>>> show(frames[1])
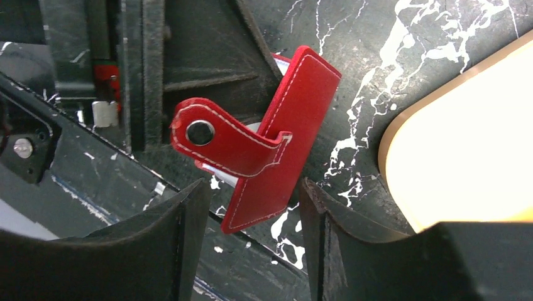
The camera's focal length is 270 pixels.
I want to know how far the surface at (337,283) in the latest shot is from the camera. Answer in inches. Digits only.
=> 2.7
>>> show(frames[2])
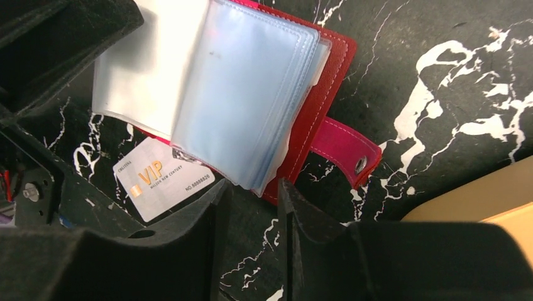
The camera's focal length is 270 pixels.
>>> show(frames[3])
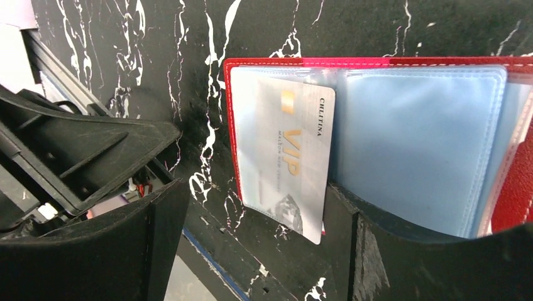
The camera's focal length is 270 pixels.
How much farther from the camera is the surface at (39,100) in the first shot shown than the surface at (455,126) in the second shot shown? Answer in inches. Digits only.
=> 5.0
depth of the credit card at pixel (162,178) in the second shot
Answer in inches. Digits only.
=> 8.1
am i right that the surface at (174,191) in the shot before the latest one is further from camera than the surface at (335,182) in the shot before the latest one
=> yes
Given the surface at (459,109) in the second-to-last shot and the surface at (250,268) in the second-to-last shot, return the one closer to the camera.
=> surface at (459,109) in the second-to-last shot
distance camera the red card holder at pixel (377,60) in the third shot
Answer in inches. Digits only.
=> 4.6
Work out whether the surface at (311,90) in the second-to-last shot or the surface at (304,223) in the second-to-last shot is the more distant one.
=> surface at (311,90) in the second-to-last shot
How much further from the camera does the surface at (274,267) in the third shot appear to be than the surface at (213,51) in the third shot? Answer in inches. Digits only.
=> 1.6
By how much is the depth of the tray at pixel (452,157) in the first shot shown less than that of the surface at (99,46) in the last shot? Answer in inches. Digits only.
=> 4.2
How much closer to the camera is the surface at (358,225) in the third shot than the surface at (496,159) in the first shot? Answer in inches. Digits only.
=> 3.3
